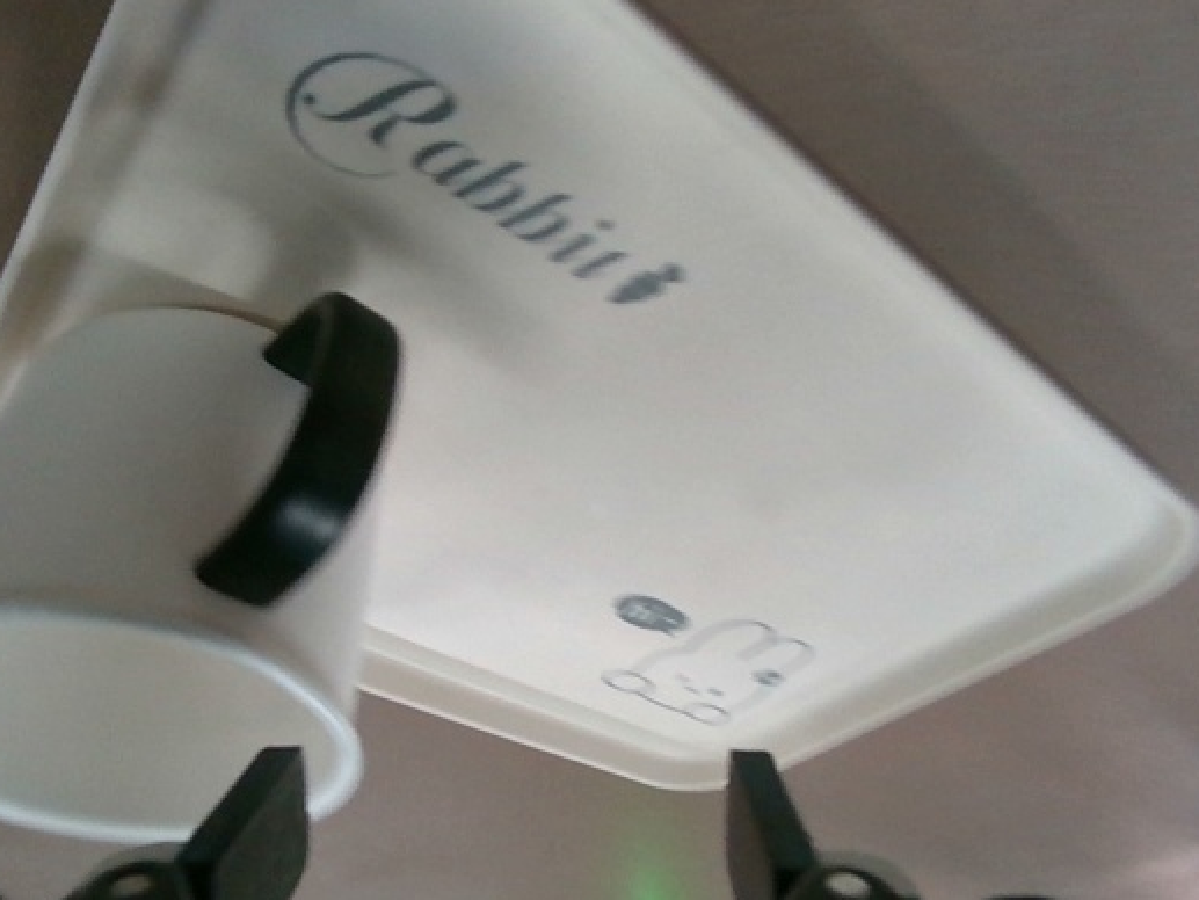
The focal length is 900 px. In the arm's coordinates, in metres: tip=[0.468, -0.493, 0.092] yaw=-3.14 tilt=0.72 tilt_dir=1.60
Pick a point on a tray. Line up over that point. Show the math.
Tray: at (750, 416)
Where the gripper would land: (518, 433)
Error right in the picture ≈ 0.060 m
Error up in the picture ≈ 0.003 m
Picture right, in the arm's axes = (cos(yaw), sin(yaw)) = (cos(-3.14), sin(-3.14)) = (-1.000, -0.002)
Picture up, in the arm's axes = (-sin(yaw), cos(yaw)) = (0.002, -1.000)
Move = error right × picture right + error up × picture up = 0.060 × (-1.000, -0.002) + 0.003 × (0.002, -1.000) = (-0.060, -0.003) m
Target = tip + move = (0.468, -0.493) + (-0.060, -0.003) = (0.408, -0.496) m
Length of the move = √((-0.060)² + (-0.003)²) = 0.060 m
Lined up before the move (within 0.02 m)? 0.060 ≥ 0.02, so no
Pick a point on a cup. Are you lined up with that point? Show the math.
Cup: at (124, 581)
Where the gripper would land: (518, 433)
Error right in the picture ≈ -0.062 m
Error up in the picture ≈ 0.043 m, ignoring height (the point only appears below the landing spot because of the viewpoint)
Picture right, in the arm's axes = (cos(yaw), sin(yaw)) = (cos(-3.14), sin(-3.14)) = (-1.000, -0.002)
Picture up, in the arm's axes = (-sin(yaw), cos(yaw)) = (0.002, -1.000)
Move = error right × picture right + error up × picture up = -0.062 × (-1.000, -0.002) + 0.043 × (0.002, -1.000) = (0.062, -0.043) m
Target = tip + move = (0.468, -0.493) + (0.062, -0.043) = (0.530, -0.536) m
Length of the move = √(0.062² + (-0.043)²) = 0.075 m
Lined up (within 0.02 m)? 0.075 ≥ 0.02, so no
